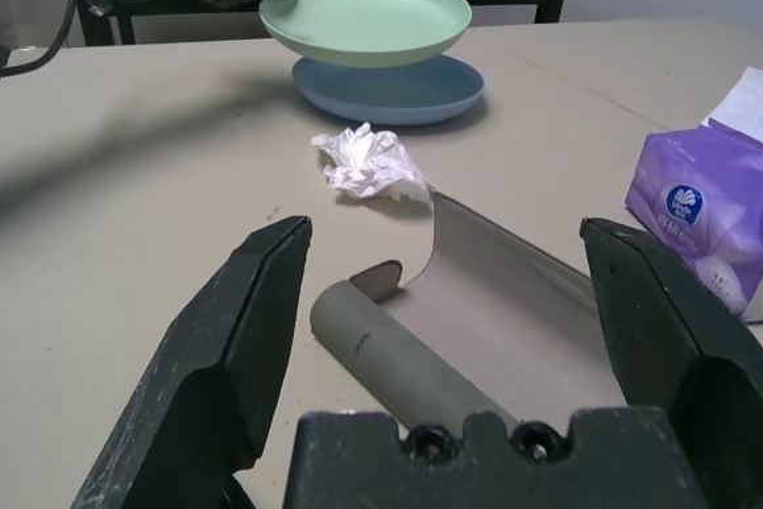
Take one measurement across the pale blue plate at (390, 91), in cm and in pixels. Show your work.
Real size ≈ 18.0 cm
Edges: (300, 93), (483, 89)
Size in the image = sqrt((483 - 300)^2 + (93 - 89)^2) = 183 px
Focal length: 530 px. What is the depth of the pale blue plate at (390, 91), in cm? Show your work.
Depth = focal length * real size / size in the image = 530 * 18.0 / 183 = 52.1 cm
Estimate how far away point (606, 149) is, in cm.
47.9
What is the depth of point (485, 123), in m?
0.51
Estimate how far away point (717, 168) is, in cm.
32.0
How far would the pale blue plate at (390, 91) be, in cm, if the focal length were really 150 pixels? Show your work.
Depth = focal length * real size / size in the image = 150 * 18.0 / 183 = 14.8 cm
